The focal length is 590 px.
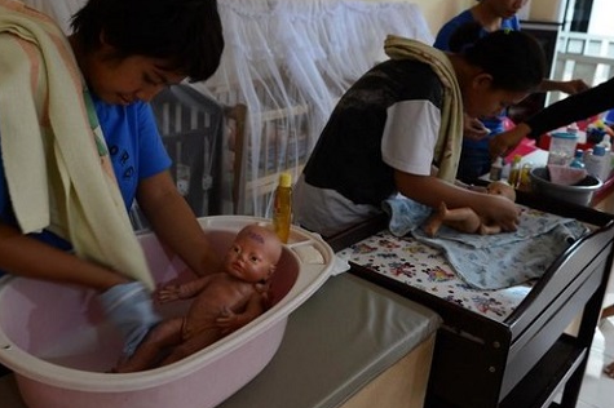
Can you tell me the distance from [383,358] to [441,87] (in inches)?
30.6

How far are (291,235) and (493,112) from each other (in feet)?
2.51

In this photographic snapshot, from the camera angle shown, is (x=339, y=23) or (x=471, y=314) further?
(x=339, y=23)

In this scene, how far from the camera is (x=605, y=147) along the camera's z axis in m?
2.22

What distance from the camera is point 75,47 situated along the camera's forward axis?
3.18 feet

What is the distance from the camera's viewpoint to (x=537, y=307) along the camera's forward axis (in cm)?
125

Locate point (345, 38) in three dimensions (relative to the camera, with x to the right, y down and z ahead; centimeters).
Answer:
(25, -109, 383)

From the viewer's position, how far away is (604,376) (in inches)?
101

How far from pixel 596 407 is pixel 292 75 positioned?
2121 millimetres

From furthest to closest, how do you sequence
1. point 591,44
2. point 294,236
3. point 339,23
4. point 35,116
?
point 591,44
point 339,23
point 294,236
point 35,116

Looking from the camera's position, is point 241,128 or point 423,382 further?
point 241,128

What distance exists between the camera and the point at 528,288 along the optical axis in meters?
1.33

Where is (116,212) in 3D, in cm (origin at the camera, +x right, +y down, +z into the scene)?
(-32, 1, 96)

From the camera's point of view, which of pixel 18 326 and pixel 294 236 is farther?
pixel 294 236

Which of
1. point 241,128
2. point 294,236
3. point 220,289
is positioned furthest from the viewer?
point 241,128

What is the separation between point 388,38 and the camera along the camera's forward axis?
5.28 feet

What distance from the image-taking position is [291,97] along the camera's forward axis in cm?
323

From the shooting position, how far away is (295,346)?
1.02 m

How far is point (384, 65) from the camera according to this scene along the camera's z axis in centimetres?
160

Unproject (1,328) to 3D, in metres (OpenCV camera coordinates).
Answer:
(-0.42, 0.17, 0.79)

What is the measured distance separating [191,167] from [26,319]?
176 centimetres

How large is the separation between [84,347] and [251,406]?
370mm

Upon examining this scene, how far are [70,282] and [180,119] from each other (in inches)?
70.5
